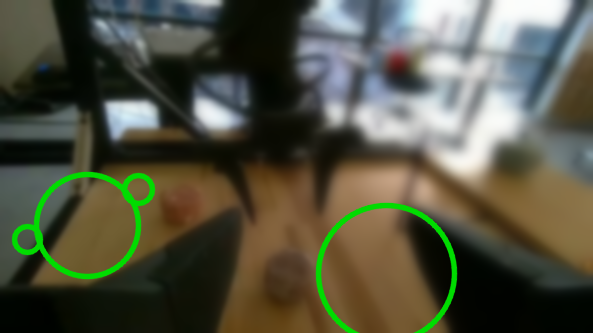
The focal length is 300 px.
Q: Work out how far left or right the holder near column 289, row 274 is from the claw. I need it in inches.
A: 1.0 inches left, approximately.
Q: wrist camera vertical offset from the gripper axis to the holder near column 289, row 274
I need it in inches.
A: Just 7.5 inches down.
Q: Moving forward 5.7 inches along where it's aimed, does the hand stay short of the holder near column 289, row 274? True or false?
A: True.
